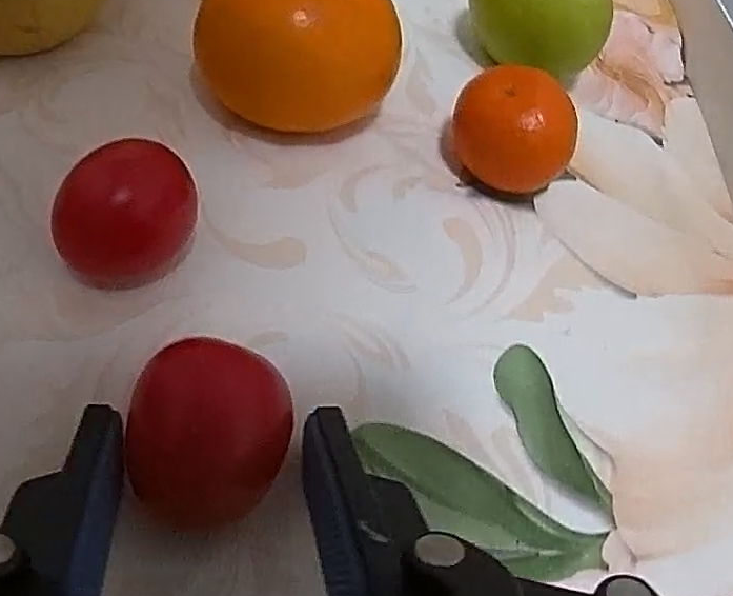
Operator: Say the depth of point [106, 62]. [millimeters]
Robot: Roughly 175 millimeters from the viewpoint.
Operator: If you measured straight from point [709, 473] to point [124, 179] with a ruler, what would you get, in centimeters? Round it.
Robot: That's roughly 15 centimeters.
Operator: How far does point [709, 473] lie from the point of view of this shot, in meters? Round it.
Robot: It's 0.14 meters away.
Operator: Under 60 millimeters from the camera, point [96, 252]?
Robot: No.
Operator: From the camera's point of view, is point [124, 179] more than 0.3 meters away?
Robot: No.
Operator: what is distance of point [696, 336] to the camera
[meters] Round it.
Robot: About 0.16 meters.
